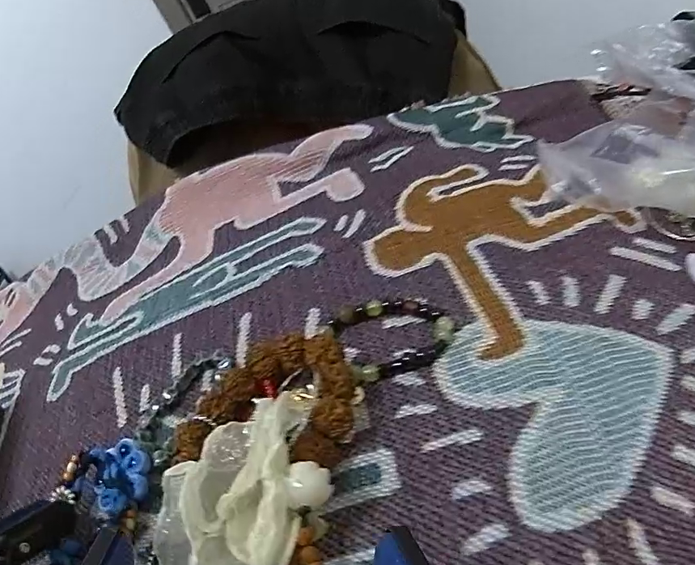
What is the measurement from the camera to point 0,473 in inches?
10.26

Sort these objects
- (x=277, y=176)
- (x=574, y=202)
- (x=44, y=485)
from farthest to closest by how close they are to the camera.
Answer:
1. (x=277, y=176)
2. (x=574, y=202)
3. (x=44, y=485)

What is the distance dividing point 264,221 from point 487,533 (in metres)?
0.305

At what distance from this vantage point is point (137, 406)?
10.59 inches

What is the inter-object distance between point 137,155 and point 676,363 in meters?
0.643

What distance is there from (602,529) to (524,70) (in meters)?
1.446

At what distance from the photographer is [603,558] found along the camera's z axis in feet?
0.451

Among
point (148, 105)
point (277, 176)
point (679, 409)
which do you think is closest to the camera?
point (679, 409)

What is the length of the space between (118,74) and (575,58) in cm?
133.6

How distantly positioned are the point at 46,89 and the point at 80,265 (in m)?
1.343

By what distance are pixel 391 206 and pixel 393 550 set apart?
0.285 metres

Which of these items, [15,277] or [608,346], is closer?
[608,346]

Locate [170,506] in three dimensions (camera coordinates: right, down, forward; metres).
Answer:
(-0.074, 0.094, 0.186)

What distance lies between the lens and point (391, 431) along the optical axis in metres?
0.208

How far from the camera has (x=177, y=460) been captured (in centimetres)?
20.6

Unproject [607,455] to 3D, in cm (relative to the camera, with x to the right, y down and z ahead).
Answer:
(10.5, 5.9, 16.9)

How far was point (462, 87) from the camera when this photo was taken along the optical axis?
60.3 centimetres

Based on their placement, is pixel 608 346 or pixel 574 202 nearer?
pixel 608 346

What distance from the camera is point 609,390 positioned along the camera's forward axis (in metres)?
0.191

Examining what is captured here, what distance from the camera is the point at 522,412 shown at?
0.197 metres

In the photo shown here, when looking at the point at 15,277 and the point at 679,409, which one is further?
the point at 15,277

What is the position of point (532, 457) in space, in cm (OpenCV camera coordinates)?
(7.5, 6.3, 17.8)

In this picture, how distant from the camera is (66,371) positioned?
329 mm
